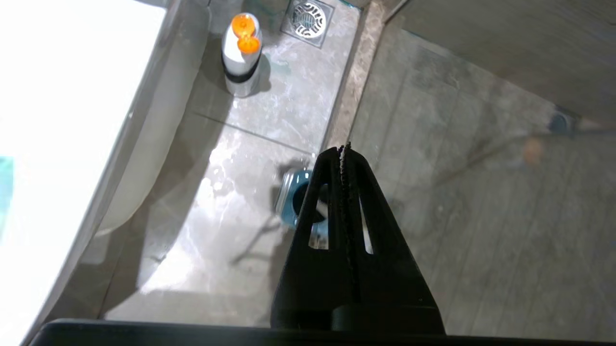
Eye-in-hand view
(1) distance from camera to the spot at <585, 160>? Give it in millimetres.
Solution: 881 mm
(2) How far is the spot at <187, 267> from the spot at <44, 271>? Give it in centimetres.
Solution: 43.9 cm
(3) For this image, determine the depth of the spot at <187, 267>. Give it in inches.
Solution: 26.6 in
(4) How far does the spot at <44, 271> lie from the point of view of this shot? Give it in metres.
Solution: 0.258 m
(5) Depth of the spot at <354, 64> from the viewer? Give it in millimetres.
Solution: 683 mm
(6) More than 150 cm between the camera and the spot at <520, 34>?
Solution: no
